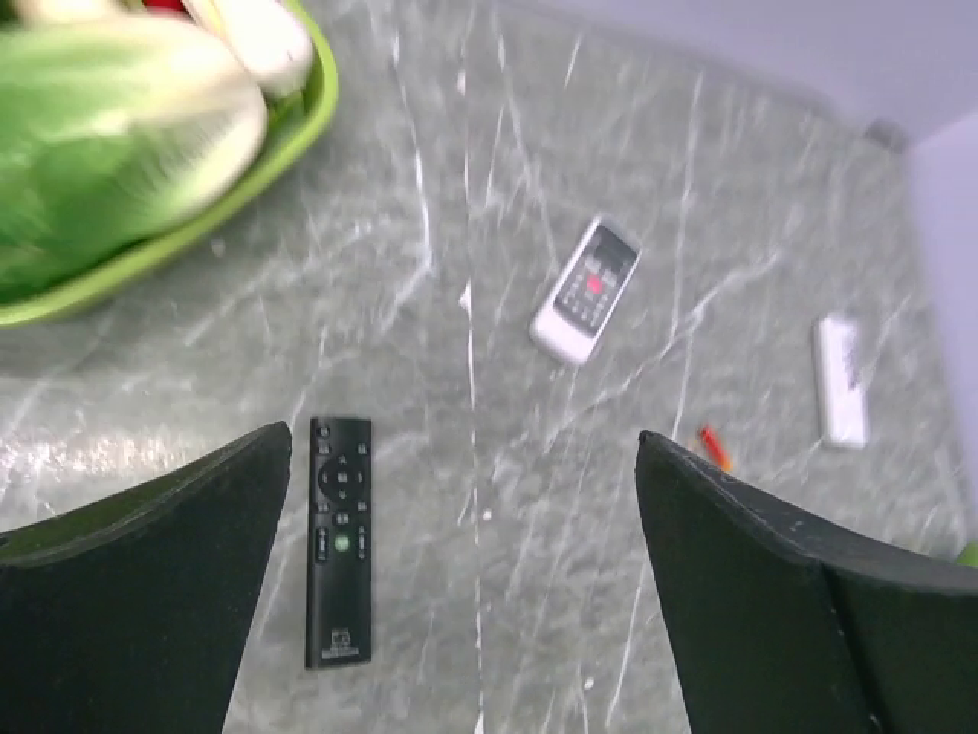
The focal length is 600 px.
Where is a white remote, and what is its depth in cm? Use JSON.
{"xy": [569, 324], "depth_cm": 47.4}
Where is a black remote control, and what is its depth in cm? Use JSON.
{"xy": [338, 574], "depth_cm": 36.6}
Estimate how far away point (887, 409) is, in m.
0.636
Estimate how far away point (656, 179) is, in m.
0.574
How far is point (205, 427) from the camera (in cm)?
36.7
